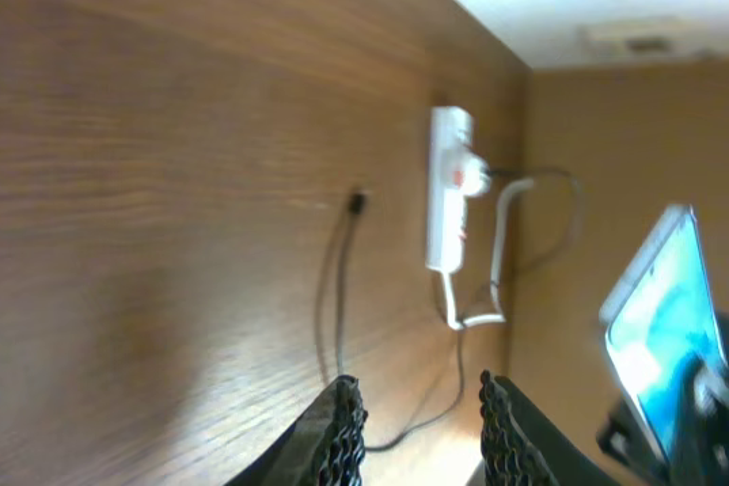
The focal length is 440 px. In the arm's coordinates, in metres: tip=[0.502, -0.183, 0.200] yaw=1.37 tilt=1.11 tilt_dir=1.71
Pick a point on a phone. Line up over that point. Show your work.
Phone: pixel (659, 308)
Spot straight below the gripper: (1, 280)
Error right in the picture: about 0.126 m
Error up in the picture: about -0.007 m
Picture right, in the arm's axes = (cos(yaw), sin(yaw)) = (cos(1.37), sin(1.37)) = (0.199, 0.980)
Picture up, in the arm's axes = (-sin(yaw), cos(yaw)) = (-0.980, 0.199)
Move = error right * picture right + error up * picture up = 0.126 * (0.199, 0.980) + (-0.007) * (-0.980, 0.199) = (0.032, 0.122) m
Target = tip + move = (0.502, -0.183) + (0.032, 0.122) = (0.534, -0.061) m
Length of the move = sqrt(0.032^2 + 0.122^2) = 0.126 m
Already lined up (within 0.02 m)? 0.126 >= 0.02, so no
